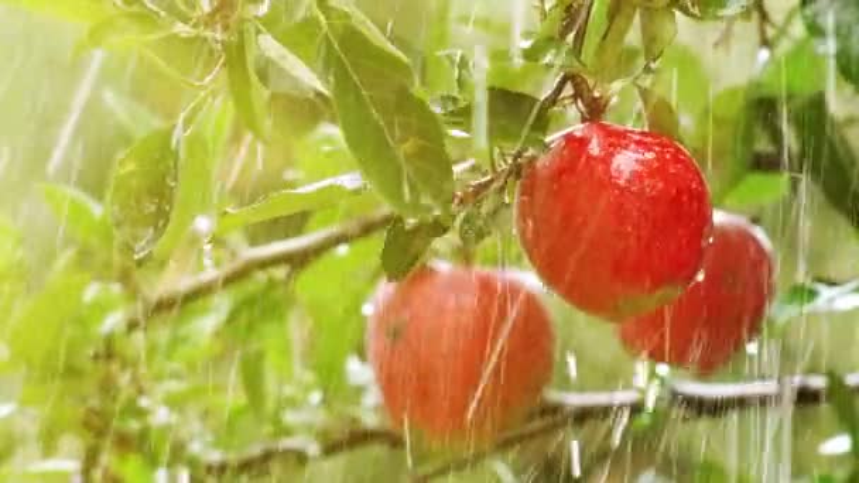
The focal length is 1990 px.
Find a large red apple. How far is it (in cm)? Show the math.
Position in the image: (615, 219)
Edges: (546, 154), (685, 285)
Size in pixels = √((685 − 546)² + (285 − 154)²) = 191 px
True size ≈ 7.2 cm
Distance from the camera = focal length × true size ÷ size in pixels = 1990 × 7.2 ÷ 191 = 75.0 cm
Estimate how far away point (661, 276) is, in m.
0.746
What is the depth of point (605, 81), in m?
0.765
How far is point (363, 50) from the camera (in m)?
0.726
